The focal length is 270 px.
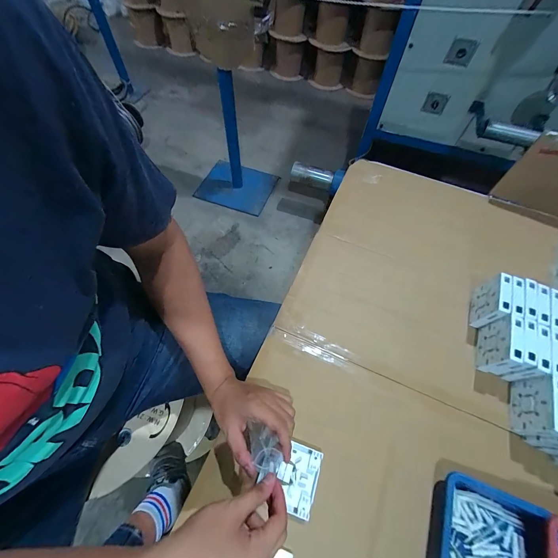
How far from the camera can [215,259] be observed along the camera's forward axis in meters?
1.503

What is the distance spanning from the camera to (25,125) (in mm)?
168

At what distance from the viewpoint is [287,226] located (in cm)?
163.8

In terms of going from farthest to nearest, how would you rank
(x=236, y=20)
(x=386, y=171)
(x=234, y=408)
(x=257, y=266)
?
(x=257, y=266) → (x=236, y=20) → (x=386, y=171) → (x=234, y=408)

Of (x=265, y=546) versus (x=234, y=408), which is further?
(x=234, y=408)

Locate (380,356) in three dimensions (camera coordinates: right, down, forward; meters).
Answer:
(0.199, 0.152, 0.524)

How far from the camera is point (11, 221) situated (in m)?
0.178

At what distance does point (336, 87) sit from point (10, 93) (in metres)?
2.782

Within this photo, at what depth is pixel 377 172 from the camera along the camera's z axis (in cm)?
78.9

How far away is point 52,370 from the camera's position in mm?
222

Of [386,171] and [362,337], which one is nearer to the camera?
[362,337]

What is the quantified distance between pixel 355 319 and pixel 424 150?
120.9 cm

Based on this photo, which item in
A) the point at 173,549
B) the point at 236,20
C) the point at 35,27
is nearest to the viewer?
the point at 35,27

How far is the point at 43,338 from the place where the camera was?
0.209 m

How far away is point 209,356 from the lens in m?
0.424

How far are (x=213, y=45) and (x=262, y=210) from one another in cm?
80.3

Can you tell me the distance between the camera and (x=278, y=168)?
1873 mm

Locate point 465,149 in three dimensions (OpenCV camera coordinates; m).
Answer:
(0.855, -0.593, 1.228)

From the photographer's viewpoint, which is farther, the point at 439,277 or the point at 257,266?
the point at 257,266

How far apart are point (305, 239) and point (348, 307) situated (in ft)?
3.353

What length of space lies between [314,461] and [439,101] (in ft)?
4.540

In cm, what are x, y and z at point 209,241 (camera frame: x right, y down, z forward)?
(-40.1, -21.5, 155.8)

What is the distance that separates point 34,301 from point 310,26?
2.533 meters
